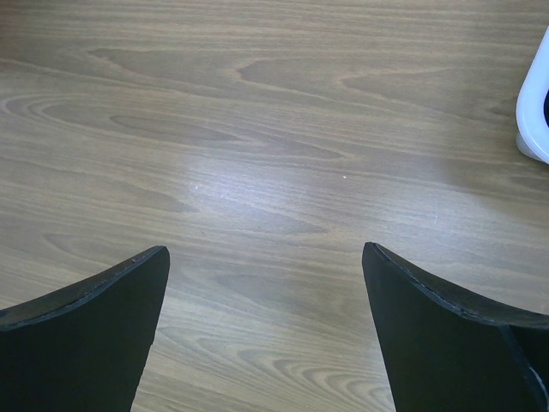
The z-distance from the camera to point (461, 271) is 29.3 cm.
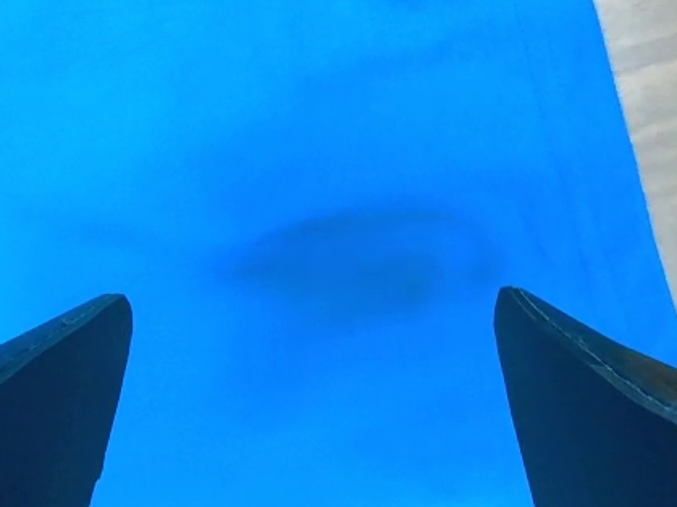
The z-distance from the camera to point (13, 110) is 18.8 cm.
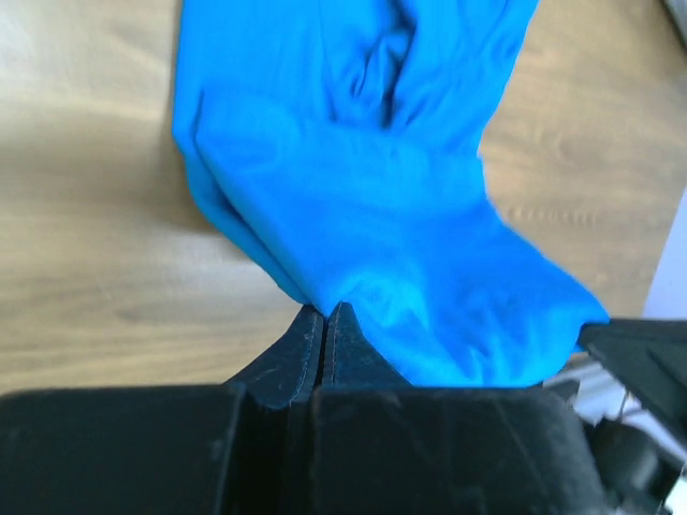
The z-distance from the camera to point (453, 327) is 20.0 cm.
